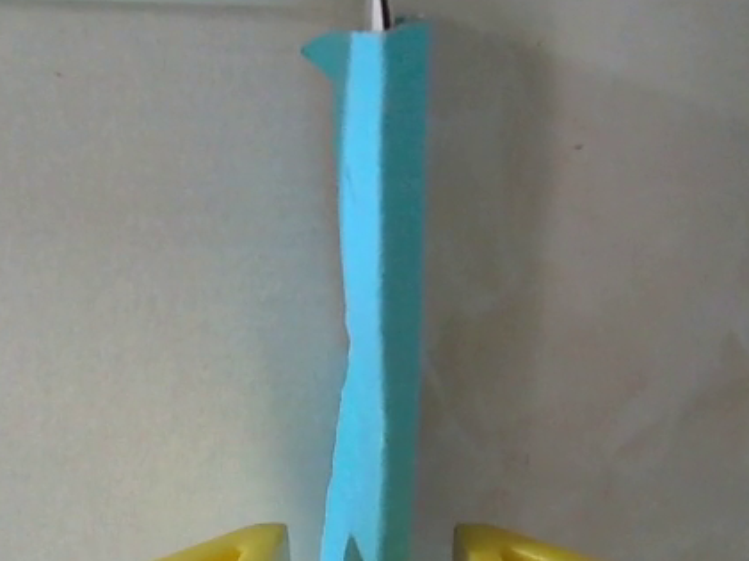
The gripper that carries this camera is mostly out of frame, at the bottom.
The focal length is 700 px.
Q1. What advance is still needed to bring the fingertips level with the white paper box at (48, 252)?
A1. ~1.9 cm

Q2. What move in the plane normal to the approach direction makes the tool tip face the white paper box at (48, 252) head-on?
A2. 4.4 cm to the left, 3.7 cm up

